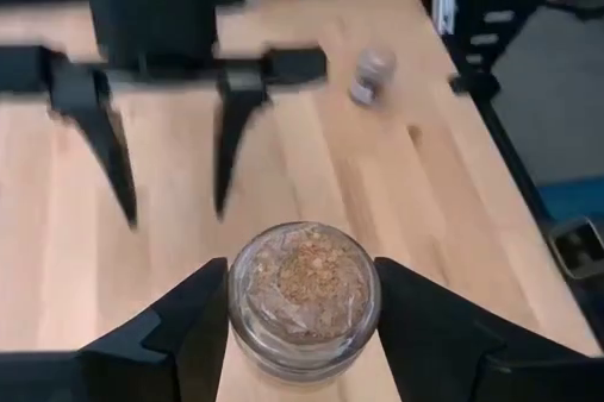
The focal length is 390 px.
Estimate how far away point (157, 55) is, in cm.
20.2
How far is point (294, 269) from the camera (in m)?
0.096
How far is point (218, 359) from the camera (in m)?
0.088
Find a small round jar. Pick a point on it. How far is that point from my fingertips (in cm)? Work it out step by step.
Where the fingertips would meet: pixel (299, 282), depth: about 11.0 cm
Small round jar: pixel (304, 283), depth: about 9.4 cm
Forward = object depth - fingertip depth = 9.4 - 11.0 = -1.6 cm
Right of the fingertips: about 0.0 cm
Down from the fingertips: about -0.2 cm
Straight-line distance = sqrt(forward^2 + right^2 + down^2) = sqrt((-1.6)^2 + 0.0^2 + (-0.2)^2) = 1.6 cm
